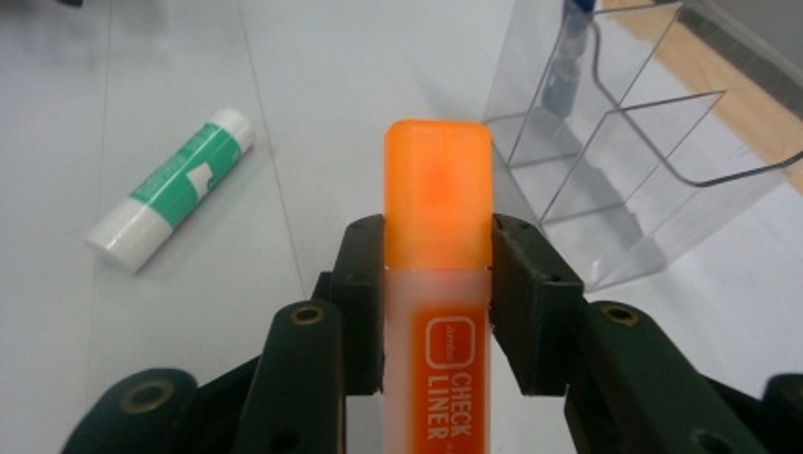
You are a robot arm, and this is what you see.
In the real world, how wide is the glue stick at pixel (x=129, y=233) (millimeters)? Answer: About 25 millimeters.
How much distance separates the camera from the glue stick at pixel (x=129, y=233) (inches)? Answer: Looks like 7.1 inches.
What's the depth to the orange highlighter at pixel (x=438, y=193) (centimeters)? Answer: 9.5 centimeters or so.
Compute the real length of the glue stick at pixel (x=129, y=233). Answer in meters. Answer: I'd say 0.096 meters.
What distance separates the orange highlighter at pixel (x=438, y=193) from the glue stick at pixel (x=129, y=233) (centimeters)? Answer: I'd say 15.4 centimeters.
